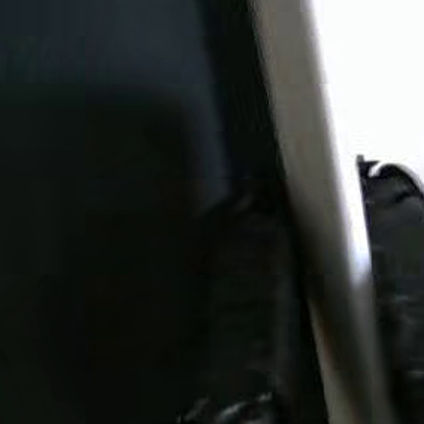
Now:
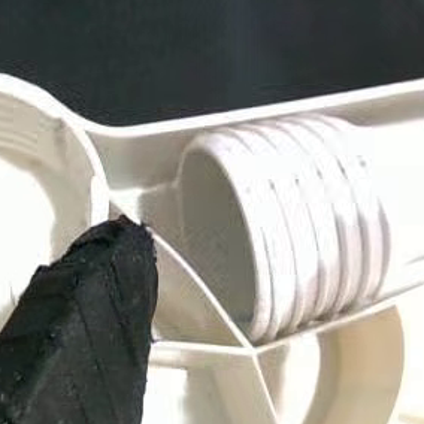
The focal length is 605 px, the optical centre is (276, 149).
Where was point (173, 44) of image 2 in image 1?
out of view
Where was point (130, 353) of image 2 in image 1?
on the gripper
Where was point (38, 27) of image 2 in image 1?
out of view
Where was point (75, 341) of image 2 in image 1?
on the gripper
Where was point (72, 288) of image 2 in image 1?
on the gripper
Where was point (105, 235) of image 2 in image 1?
on the gripper
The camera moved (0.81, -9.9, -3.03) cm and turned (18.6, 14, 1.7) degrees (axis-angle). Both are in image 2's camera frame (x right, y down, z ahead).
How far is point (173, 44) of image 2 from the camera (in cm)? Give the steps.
In image 1: out of view, so can't triangulate
Estimated depth ≈ 18.0 cm
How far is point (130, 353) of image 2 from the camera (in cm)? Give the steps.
In image 1: it moves with the camera, so can't triangulate
Estimated depth ≈ 8.8 cm
